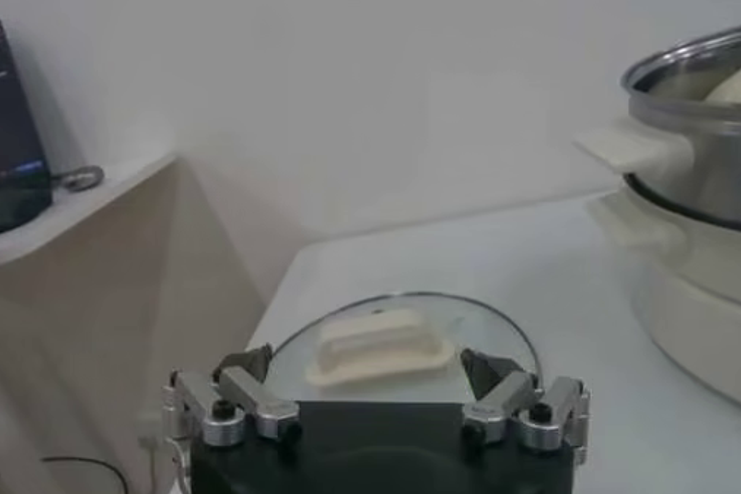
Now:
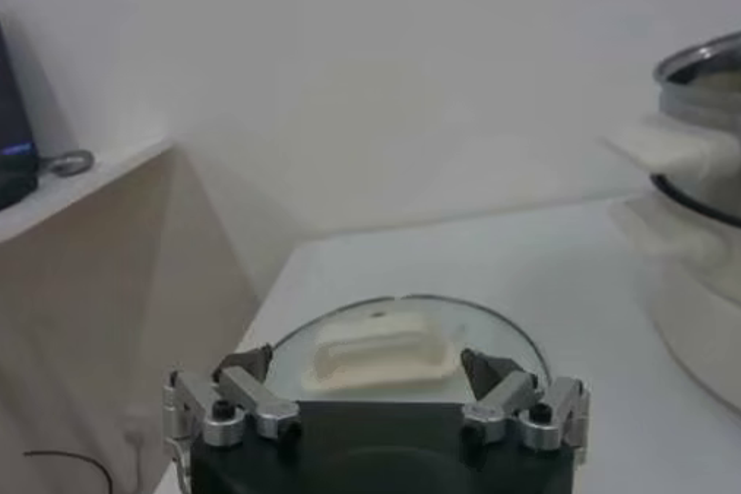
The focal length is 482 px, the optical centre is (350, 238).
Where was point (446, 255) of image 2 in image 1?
[442, 254]
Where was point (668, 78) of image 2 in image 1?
[634, 85]
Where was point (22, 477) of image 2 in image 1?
[41, 483]
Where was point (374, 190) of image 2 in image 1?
[372, 194]
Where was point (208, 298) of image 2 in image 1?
[215, 304]
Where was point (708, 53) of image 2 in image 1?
[672, 58]
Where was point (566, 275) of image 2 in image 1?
[555, 269]
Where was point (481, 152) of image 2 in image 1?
[473, 154]
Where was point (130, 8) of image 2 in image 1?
[133, 28]
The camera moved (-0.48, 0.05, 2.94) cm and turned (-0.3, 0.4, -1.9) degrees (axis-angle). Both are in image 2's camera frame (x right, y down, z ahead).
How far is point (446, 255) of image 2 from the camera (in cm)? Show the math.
Same point in image 1: (442, 254)
Lens distortion: small
With the camera's turn undone = (442, 254) rotated by (0.3, -0.4, 1.9) degrees = (438, 254)
Disparity in x = 438 − 446 = -8 px, too small to triangulate
Depth by eye ≈ 62.1 cm
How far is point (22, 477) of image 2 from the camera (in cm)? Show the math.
Same point in image 1: (41, 483)
Lens distortion: small
With the camera's turn undone = (41, 483) rotated by (0.3, -0.4, 1.9) degrees = (29, 471)
Disparity in x = 29 − 22 = 7 px, too small to triangulate
Depth by eye ≈ 105.8 cm
